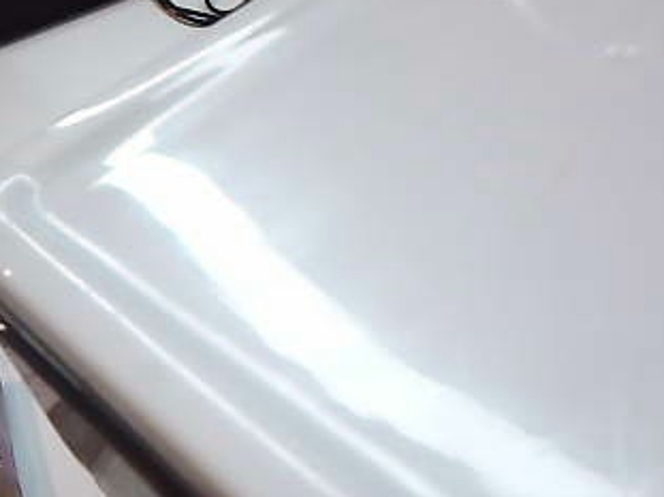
Input: How far off is the spot at x=468, y=239 from the spot at x=449, y=314 in mm?
Output: Roughly 15 mm.
Input: Can you measure the spot at x=398, y=487 to the spot at x=658, y=86 in mm?
Output: Roughly 73 mm.
Input: Could you check which is nearer to the camera, the spot at x=449, y=314 or the spot at x=658, y=86?
Output: The spot at x=449, y=314.
Input: Estimate the depth separation of the spot at x=80, y=47 relative to the spot at x=261, y=271. Measure in mm.
Output: Roughly 460 mm.
Input: Say whether the spot at x=253, y=329 sits closer to the lens than the spot at x=398, y=487 does.
Output: Nope.
Input: Checking: how far is the spot at x=468, y=239 from my camera right now in mm?
Output: Roughly 118 mm.
Input: The spot at x=261, y=271 is how far from the spot at x=80, y=47 in mm?
Output: Roughly 496 mm.
